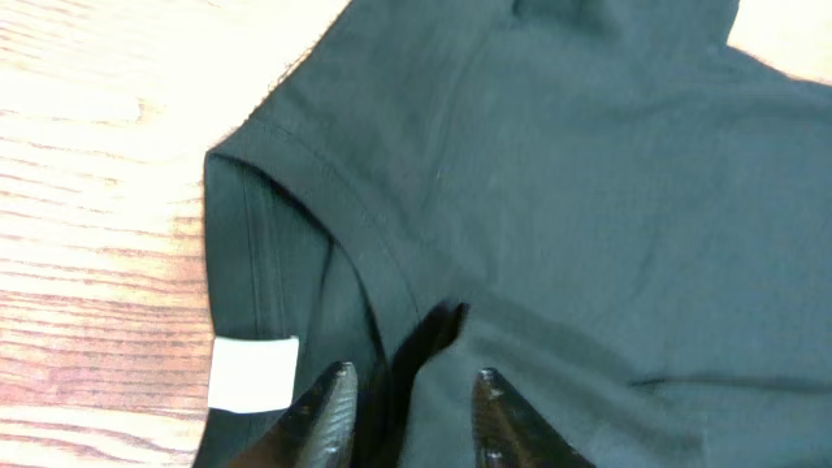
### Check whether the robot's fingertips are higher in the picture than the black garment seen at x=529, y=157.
no

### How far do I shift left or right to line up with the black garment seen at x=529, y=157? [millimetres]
59 to the right

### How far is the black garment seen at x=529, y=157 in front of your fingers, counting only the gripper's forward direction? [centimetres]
14.6

